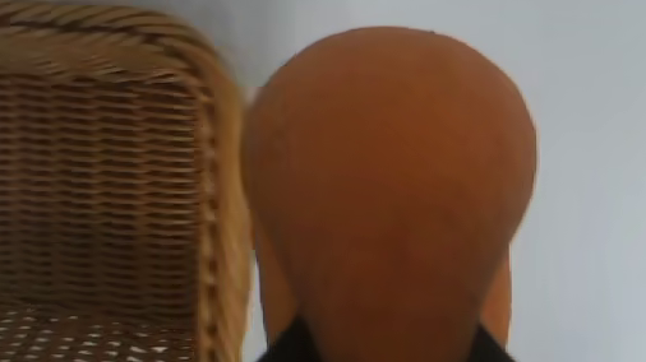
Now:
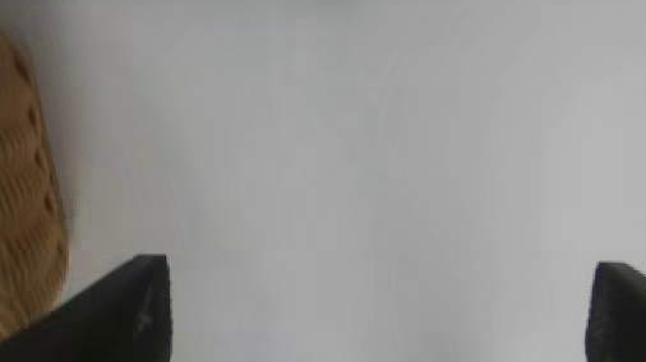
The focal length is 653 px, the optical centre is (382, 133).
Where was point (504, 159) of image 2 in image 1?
out of view
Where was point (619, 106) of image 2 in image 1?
out of view
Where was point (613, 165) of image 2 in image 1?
out of view
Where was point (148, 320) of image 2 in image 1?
on the gripper
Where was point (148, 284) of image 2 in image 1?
on the gripper
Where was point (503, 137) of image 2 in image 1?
out of view
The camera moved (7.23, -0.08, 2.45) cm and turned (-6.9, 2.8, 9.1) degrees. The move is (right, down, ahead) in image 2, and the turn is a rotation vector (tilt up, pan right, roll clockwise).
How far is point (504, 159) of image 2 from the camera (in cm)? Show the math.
Same point in image 1: out of view, so can't triangulate
Depth by eye ≈ 27.9 cm
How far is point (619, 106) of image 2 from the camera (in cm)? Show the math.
Same point in image 1: out of view, so can't triangulate
Depth by eye ≈ 27.1 cm
